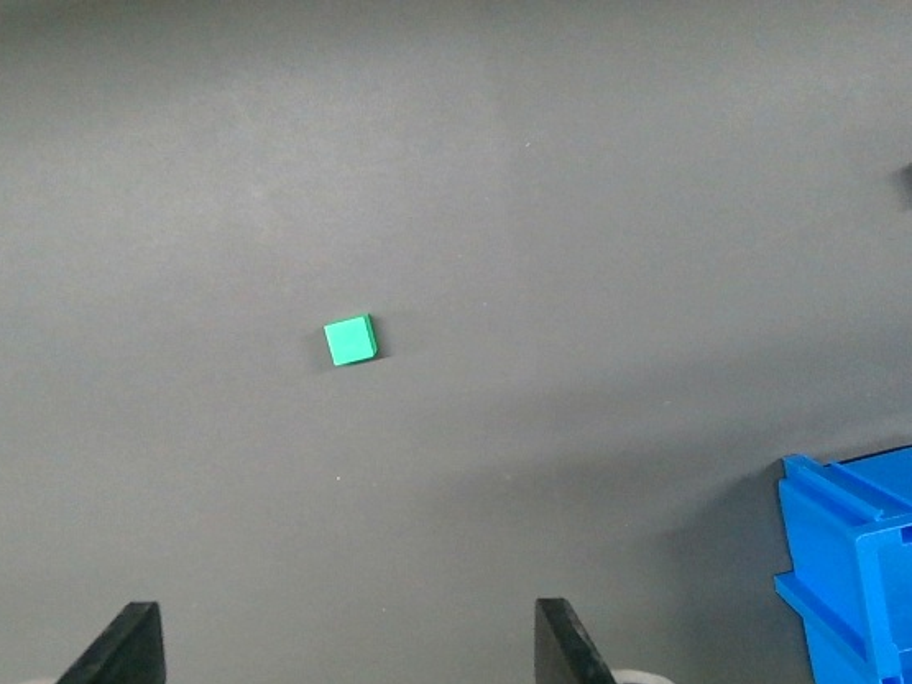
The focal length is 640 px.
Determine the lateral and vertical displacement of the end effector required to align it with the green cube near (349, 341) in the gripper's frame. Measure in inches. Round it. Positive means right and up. [-1, 3]
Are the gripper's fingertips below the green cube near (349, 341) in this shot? yes
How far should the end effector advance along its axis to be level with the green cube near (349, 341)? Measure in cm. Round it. 41
